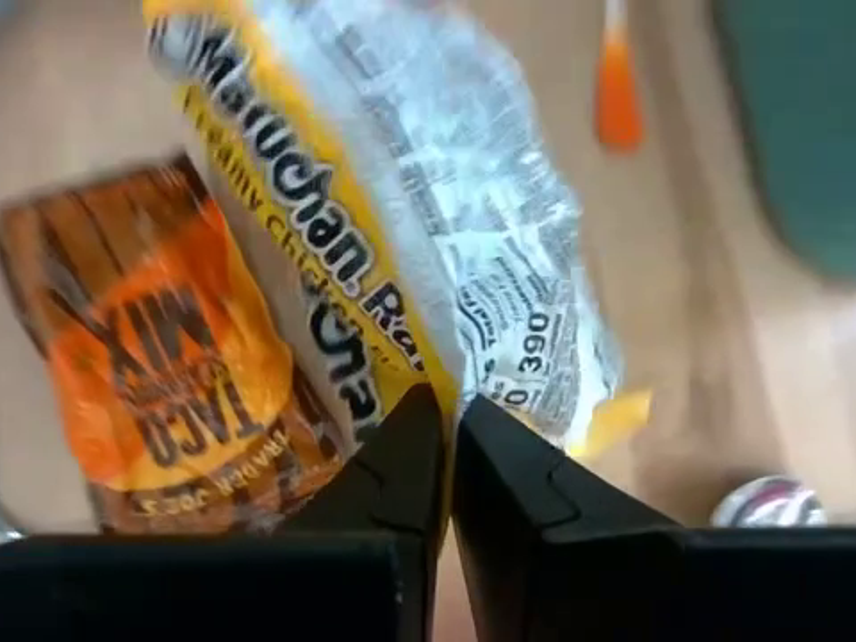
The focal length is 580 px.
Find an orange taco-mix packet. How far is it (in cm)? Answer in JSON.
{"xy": [168, 357], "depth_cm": 16.8}
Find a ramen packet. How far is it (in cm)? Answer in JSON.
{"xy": [457, 387], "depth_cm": 10.1}
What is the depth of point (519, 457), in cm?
7.7
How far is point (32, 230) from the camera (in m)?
0.150
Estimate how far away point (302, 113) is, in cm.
10.5
